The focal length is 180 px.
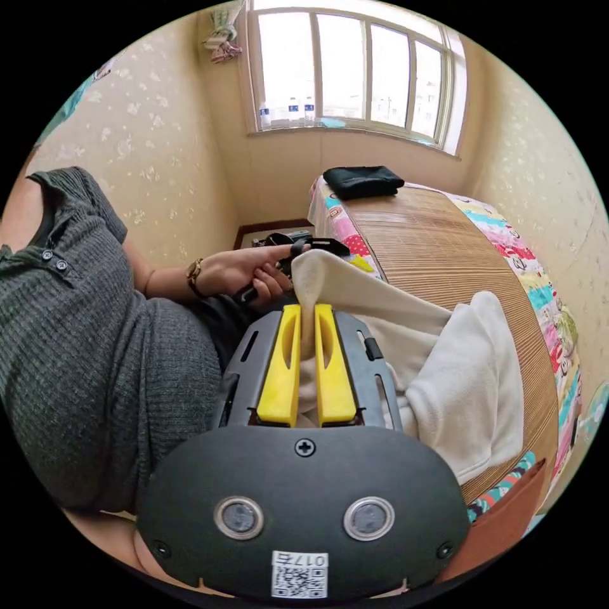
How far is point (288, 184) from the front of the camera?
4.684 feet

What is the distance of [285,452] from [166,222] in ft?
3.355

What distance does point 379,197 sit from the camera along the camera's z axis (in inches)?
32.27

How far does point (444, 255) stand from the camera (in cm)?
57.0

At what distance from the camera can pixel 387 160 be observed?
3.868 ft

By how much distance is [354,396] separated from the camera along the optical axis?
0.065 metres

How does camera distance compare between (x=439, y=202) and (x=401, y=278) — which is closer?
(x=401, y=278)

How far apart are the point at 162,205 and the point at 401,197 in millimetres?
1301

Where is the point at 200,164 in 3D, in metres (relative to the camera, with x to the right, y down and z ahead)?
(-0.717, -1.013, 0.856)

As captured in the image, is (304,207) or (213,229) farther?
(304,207)

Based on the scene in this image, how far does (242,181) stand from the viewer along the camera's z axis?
135.7 cm

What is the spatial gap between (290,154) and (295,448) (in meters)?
1.810

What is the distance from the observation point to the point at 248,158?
1186 millimetres

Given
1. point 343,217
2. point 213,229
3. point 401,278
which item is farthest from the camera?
point 213,229

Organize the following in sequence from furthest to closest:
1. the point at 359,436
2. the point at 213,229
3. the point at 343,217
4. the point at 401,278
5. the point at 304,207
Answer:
1. the point at 304,207
2. the point at 213,229
3. the point at 343,217
4. the point at 401,278
5. the point at 359,436

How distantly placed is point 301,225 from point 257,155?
840 millimetres

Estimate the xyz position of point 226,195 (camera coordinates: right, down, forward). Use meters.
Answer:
(-0.706, -1.059, 1.351)

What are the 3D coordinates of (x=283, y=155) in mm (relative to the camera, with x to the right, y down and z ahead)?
(-173, -1347, 1193)

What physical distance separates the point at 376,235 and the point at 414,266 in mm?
198

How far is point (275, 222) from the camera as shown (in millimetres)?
1755

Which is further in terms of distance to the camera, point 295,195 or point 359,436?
point 295,195

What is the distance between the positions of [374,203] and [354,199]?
105 millimetres

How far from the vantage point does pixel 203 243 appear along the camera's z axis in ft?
3.392
